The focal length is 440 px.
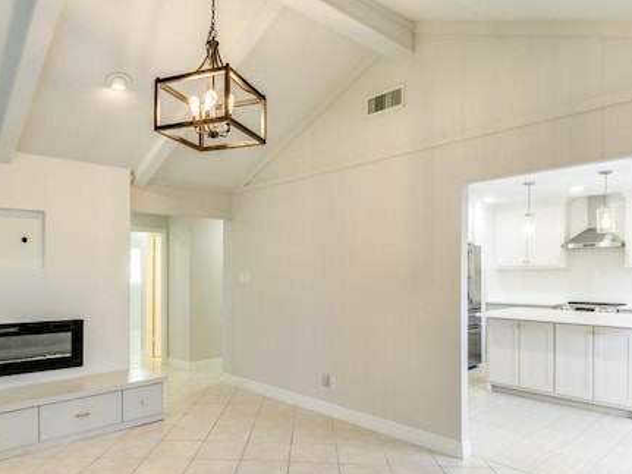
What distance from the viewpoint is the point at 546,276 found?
761cm

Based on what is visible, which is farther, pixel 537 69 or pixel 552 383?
pixel 552 383

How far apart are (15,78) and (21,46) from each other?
0.28 m

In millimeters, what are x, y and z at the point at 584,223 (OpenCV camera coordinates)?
(4067, -158, 7136)

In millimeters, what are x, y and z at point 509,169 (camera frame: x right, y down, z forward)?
(1398, -472, 3403)

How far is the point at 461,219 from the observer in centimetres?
362

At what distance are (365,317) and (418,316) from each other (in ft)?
1.88

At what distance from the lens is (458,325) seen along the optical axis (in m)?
3.55

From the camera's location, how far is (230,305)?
222 inches

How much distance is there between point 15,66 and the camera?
303 cm

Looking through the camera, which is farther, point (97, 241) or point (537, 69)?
point (97, 241)

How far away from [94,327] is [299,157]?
2808mm

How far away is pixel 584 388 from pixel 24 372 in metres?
5.59

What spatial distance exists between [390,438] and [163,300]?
4387mm

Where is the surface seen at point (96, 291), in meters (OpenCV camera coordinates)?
(-2.24, 0.56, 4.24)

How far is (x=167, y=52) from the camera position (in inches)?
137

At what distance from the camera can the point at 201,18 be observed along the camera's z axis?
11.1 feet

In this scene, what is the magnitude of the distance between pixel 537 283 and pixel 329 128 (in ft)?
16.6

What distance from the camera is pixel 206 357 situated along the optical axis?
6565mm

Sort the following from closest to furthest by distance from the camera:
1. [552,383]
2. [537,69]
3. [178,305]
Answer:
1. [537,69]
2. [552,383]
3. [178,305]

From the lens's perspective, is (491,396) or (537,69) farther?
(491,396)

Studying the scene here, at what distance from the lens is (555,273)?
754 cm

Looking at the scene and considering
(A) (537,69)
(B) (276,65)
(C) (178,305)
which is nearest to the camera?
(A) (537,69)
